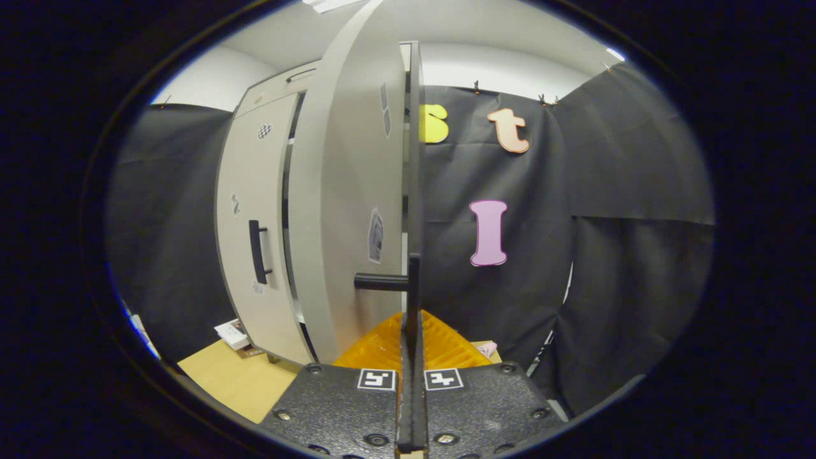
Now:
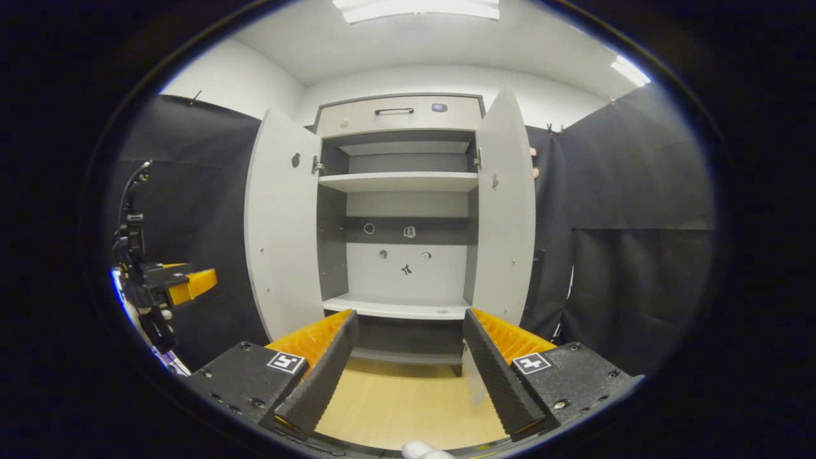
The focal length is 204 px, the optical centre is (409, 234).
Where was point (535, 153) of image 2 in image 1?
[523, 124]
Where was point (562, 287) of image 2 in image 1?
[557, 288]
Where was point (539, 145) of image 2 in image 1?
[526, 116]
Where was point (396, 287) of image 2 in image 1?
hidden
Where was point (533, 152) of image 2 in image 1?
[520, 122]
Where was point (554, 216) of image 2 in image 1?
[549, 200]
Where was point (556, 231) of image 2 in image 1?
[551, 218]
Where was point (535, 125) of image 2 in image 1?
[525, 95]
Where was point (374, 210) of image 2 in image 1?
hidden
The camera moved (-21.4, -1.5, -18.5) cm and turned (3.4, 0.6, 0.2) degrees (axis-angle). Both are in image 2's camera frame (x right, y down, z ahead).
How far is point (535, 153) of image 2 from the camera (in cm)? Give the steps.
Same point in image 1: (523, 124)
Lens distortion: too large to triangulate
Depth by eye ≈ 98.7 cm
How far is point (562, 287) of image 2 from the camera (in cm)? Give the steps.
Same point in image 1: (557, 288)
Lens distortion: too large to triangulate
Depth by eye ≈ 96.4 cm
